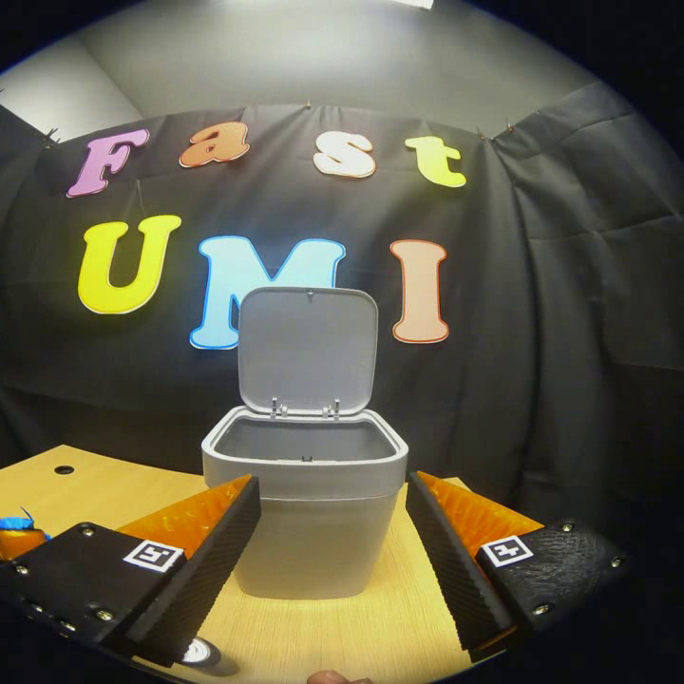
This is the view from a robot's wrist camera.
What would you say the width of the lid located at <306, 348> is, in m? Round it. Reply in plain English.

The physical width of the lid located at <306, 348> comes out to 0.19m.

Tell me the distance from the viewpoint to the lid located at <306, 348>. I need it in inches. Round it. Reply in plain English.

The lid located at <306, 348> is at a depth of 16in.

